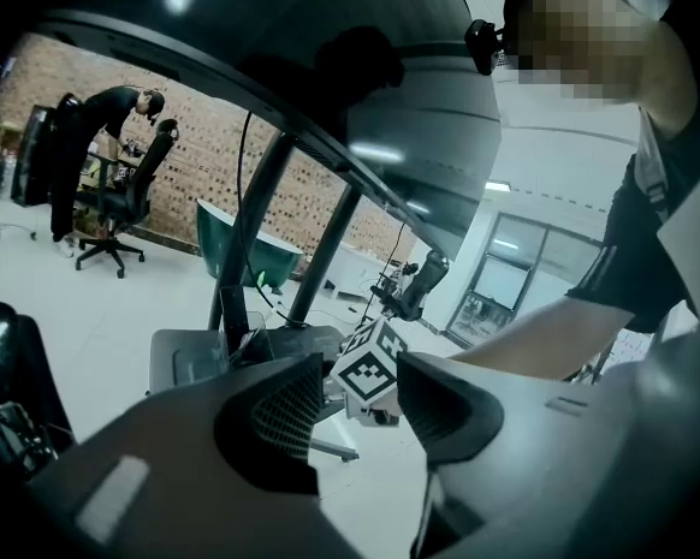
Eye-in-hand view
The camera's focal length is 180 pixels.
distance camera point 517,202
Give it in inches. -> It's about 96.7 in away.
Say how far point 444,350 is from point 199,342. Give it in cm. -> My estimate is 305.1 cm.
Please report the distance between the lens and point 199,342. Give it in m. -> 0.288 m from the camera.
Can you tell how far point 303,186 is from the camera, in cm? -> Roughly 221.2 cm from the viewpoint.
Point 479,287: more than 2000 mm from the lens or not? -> yes
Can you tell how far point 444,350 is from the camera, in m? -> The camera is 2.569 m from point 444,350.
